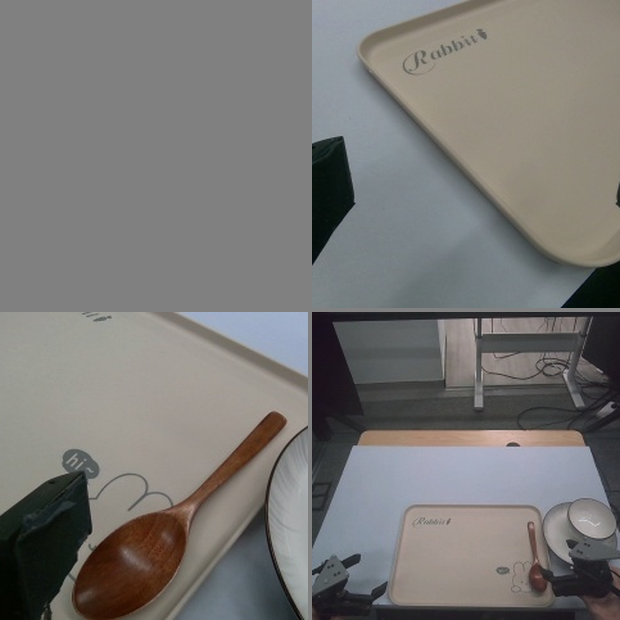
What's farther from the viewpoint: the point at (202, 444) or the tray @ (52, 394)? Tell me briefly.
Answer:
The tray @ (52, 394) is farther.
Tell me the distance between the camera and the point at (125, 428). Tell me briefly.
Answer:
The point at (125, 428) sits about 0.220 m away.
Quick one: the point at (226, 492) nearer the lens than the point at (270, 507)?
Answer:
No.
Please estimate how far the point at (290, 338) lies from the spoon @ (135, 565). Tell me briefly.
Answer:
I'd say 0.275 m.
Determine the distance from the point at (284, 454) to the tray @ (52, 394). Tell me briefly.
Answer:
Best guess: 0.193 m.
Tell me the distance from the viewpoint to the spoon @ (135, 565). Tell me briefly.
Answer:
About 0.147 m from the camera.
